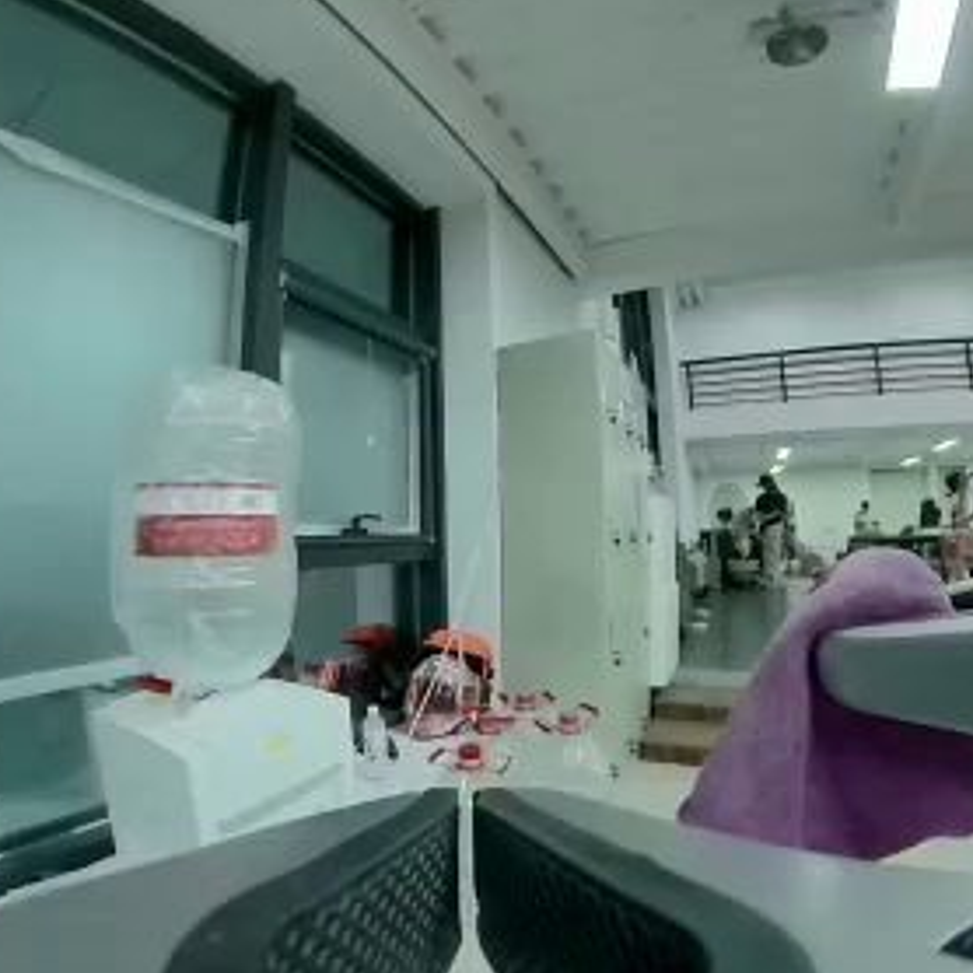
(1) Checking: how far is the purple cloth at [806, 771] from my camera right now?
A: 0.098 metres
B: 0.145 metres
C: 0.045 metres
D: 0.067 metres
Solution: B
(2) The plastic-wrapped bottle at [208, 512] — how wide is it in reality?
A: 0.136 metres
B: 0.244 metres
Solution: B
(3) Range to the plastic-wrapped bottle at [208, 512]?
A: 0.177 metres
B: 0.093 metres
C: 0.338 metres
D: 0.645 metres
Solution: D
